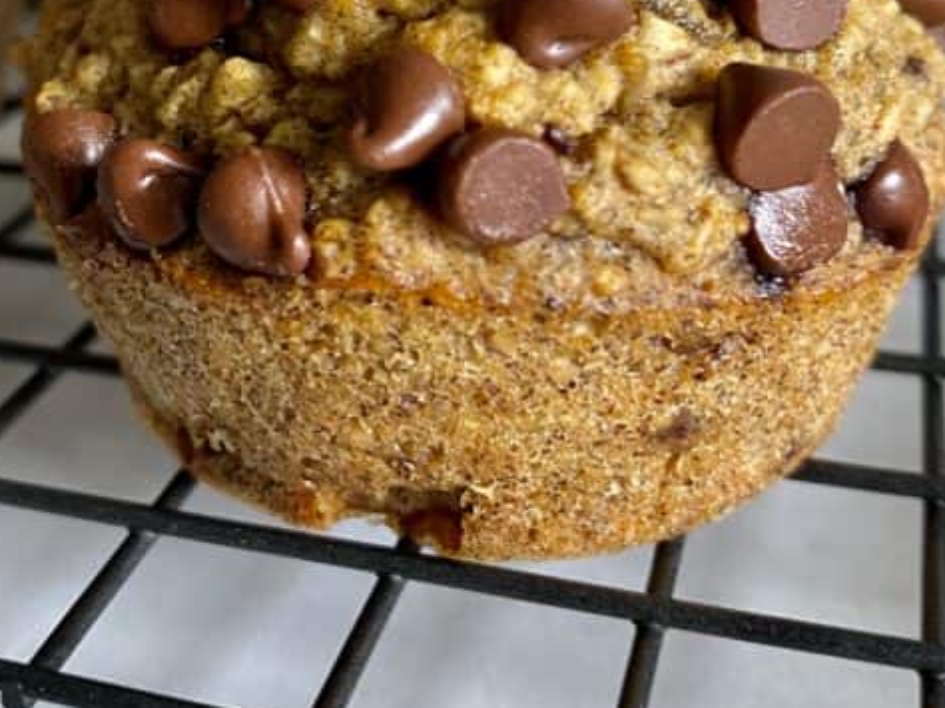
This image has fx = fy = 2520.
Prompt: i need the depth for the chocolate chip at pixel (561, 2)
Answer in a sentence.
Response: It's 19.2 cm away.

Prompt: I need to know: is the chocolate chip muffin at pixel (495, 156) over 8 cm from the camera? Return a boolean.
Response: true

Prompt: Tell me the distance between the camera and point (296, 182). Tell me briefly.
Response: 19.4 cm or so.

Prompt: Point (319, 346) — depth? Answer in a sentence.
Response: I'd say 20.0 cm.

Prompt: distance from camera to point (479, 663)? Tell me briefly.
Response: Depth: 21.4 cm.

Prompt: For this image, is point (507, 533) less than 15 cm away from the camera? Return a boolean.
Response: false

